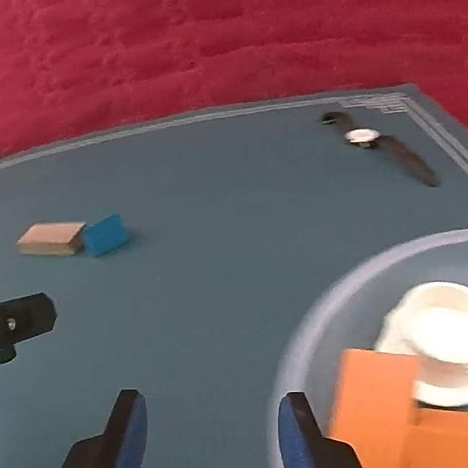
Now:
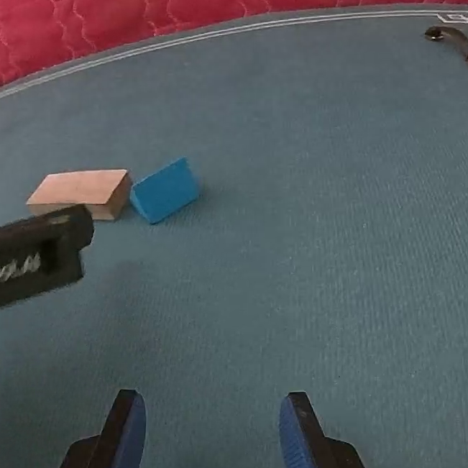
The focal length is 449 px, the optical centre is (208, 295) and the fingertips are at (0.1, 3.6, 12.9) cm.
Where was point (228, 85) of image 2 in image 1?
[164, 165]
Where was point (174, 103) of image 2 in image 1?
[125, 178]
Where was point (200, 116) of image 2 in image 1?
[140, 187]
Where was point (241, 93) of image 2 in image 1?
[172, 170]
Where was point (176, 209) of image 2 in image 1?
[113, 247]
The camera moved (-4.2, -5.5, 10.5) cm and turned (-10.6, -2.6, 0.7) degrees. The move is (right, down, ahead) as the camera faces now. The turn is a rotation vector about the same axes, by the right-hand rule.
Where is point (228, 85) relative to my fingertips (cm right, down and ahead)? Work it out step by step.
In image 1: (164, 165)
Lens distortion: too large to triangulate
Depth ~ 30.3 cm
Right of the camera ~ 1.5 cm
Down from the camera ~ -15.4 cm
Offset = (right, down, depth) - fingertips = (1.5, -15.4, 30.3) - (0.1, 3.6, 12.9) = (1.4, -19.0, 17.4) cm
Between the fingers? no
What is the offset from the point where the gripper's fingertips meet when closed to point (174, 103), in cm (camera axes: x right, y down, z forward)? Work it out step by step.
In image 1: (125, 178)
Lens distortion: too large to triangulate
Depth ~ 30.3 cm
Right of the camera ~ -2.4 cm
Down from the camera ~ -13.9 cm
Offset = (right, down, depth) - fingertips = (-2.4, -13.9, 30.3) - (0.1, 3.6, 12.9) = (-2.5, -17.5, 17.4) cm
Between the fingers? no
